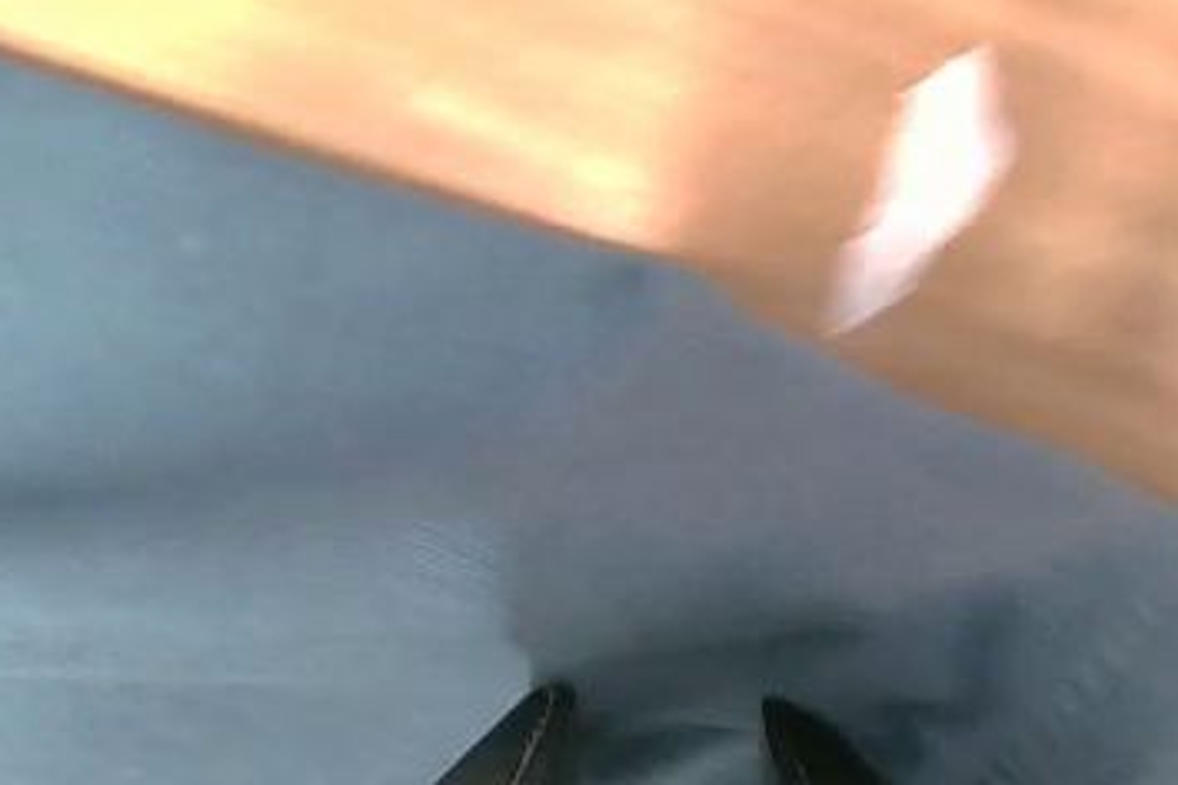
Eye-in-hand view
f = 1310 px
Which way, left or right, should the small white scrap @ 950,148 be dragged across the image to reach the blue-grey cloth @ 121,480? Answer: left
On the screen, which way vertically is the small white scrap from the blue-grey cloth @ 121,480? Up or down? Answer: up
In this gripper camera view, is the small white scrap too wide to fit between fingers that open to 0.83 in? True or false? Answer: false
